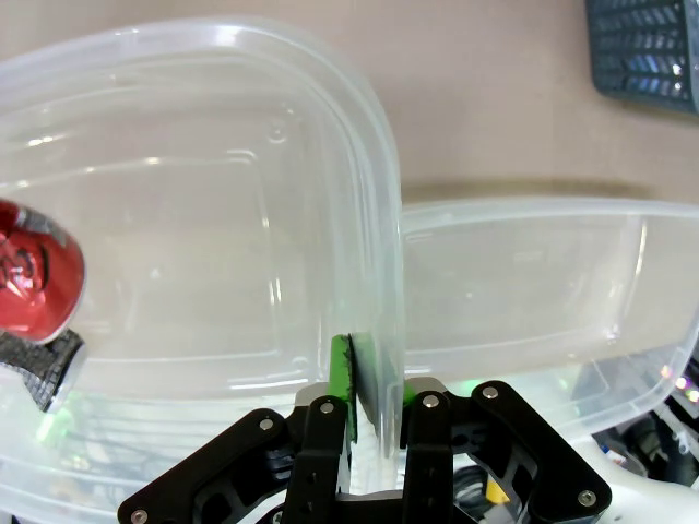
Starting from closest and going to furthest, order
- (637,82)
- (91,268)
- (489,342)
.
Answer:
1. (637,82)
2. (91,268)
3. (489,342)

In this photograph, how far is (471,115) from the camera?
0.917 feet

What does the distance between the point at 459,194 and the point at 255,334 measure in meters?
0.208

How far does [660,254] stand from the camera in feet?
1.152

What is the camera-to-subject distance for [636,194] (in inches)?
12.57

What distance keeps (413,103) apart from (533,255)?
173mm

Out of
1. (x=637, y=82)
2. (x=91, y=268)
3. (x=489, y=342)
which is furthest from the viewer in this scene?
(x=489, y=342)

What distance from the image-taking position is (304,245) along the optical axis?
309mm

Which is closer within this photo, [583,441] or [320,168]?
[320,168]

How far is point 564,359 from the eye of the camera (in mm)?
391

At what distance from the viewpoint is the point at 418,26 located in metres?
0.249

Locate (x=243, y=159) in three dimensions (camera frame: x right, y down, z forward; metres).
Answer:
(-0.079, -0.081, 0.278)

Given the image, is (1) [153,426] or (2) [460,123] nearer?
(2) [460,123]

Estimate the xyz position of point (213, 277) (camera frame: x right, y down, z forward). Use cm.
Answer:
(-11.2, 0.6, 31.4)

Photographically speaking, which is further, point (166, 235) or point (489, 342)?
point (489, 342)

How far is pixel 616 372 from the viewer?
0.408m

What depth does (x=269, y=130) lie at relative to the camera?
271mm

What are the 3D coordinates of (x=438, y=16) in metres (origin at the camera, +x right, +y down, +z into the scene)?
(0.065, -0.187, 0.247)

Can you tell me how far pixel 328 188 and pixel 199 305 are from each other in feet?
0.484

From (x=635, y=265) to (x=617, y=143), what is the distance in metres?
0.139

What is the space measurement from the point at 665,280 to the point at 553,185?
0.737ft

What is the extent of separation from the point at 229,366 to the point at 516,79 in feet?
1.148

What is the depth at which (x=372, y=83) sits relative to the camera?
0.265 metres
